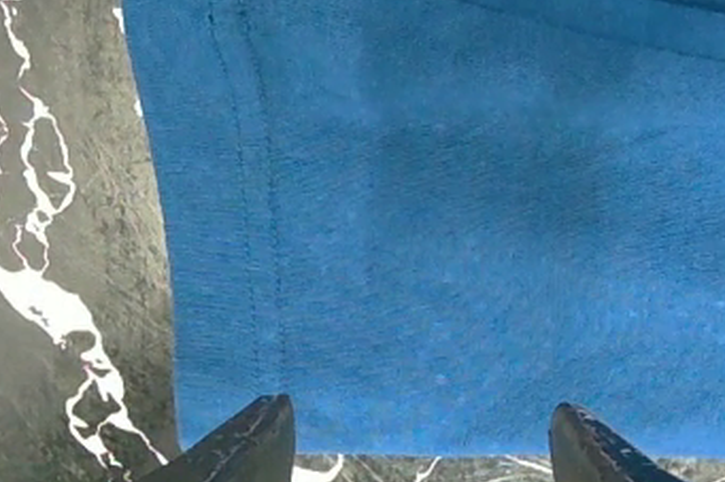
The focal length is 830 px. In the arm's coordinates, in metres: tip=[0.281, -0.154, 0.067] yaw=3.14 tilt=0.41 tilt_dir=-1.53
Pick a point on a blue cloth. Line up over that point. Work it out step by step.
Blue cloth: at (677, 117)
Spot straight below the gripper: (429, 305)
Gap right in the picture ≈ 0.050 m
Gap up in the picture ≈ 0.045 m
Picture right, in the arm's axes = (cos(yaw), sin(yaw)) = (cos(3.14), sin(3.14)) = (-1.000, 0.002)
Picture up, in the arm's axes = (-sin(yaw), cos(yaw)) = (-0.002, -1.000)
Move = gap right × picture right + gap up × picture up = 0.050 × (-1.000, 0.002) + 0.045 × (-0.002, -1.000) = (-0.050, -0.045) m
Target = tip + move = (0.281, -0.154) + (-0.050, -0.045) = (0.231, -0.199) m
Length of the move = √((-0.050)² + (-0.045)²) = 0.067 m
Lined up to begin with (within 0.02 m)? 0.067 ≥ 0.02, so no
